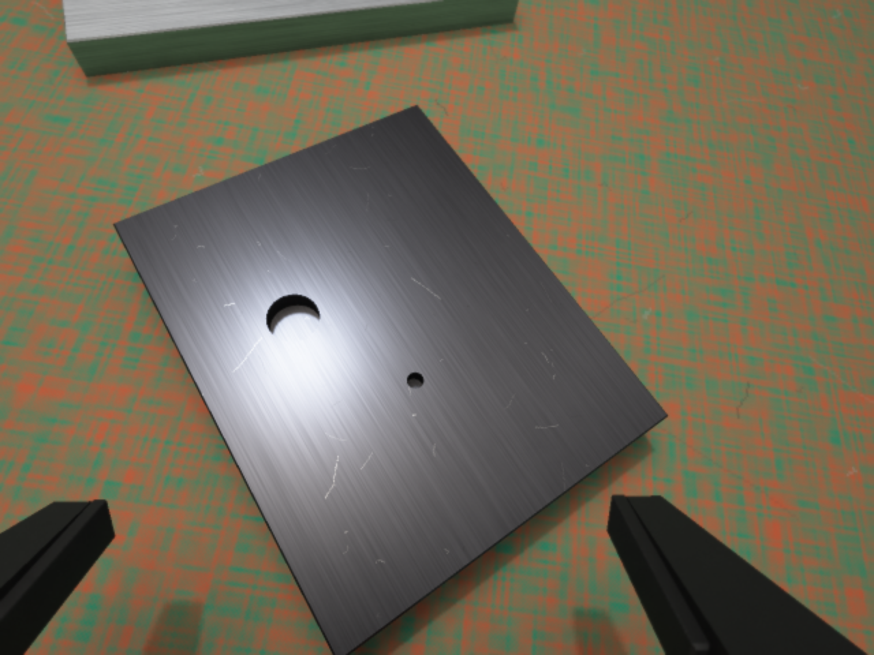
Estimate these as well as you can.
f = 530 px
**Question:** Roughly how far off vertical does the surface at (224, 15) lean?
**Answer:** 89°.

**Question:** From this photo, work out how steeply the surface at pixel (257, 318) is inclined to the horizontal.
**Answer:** 0°.

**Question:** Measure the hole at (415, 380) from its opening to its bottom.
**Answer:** 0.5 centimeters.

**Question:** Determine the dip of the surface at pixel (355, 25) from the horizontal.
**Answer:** 90°.

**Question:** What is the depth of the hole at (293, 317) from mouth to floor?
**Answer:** 0.6 centimeters.

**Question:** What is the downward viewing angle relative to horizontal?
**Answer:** 65°.

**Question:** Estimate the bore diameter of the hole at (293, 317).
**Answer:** 1.3 centimeters.

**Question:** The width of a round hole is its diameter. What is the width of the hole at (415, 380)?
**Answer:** 0.4 centimeters.

